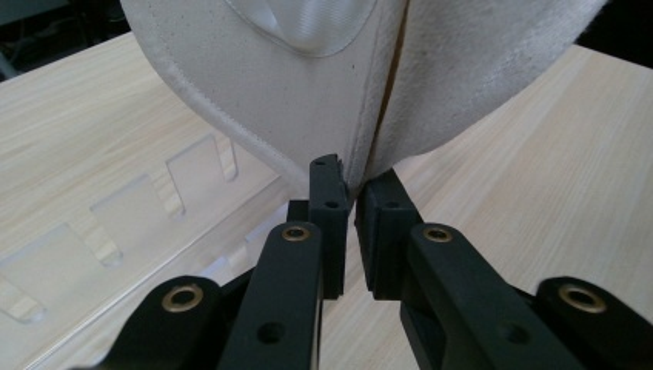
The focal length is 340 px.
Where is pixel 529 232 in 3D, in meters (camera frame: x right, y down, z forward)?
(0.134, 0.031, 0.220)

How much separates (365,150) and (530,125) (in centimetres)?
25.8

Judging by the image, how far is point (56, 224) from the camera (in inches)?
8.82

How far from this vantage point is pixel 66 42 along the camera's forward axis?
61.78 inches

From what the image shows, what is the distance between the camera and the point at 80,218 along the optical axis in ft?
0.744

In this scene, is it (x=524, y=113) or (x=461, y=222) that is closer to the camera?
(x=461, y=222)

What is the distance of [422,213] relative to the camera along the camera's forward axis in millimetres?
228

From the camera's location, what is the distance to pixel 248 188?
9.29 inches

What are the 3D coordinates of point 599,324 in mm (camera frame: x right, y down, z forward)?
(44, 23, 54)

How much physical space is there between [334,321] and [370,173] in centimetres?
11.8

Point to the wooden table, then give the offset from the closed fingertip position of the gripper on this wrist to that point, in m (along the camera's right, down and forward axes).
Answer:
(539, 168), offset (0.159, -0.008, 0.148)

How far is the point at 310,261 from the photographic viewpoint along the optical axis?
0.067m

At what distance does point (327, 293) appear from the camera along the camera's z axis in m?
0.087

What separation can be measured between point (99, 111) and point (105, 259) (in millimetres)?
186

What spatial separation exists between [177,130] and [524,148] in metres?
0.287

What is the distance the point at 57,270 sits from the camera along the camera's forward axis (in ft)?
0.500

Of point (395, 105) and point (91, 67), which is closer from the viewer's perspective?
point (395, 105)

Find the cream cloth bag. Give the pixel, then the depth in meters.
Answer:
[308,99], 0.141 meters

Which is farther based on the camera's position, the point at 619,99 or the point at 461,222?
the point at 619,99
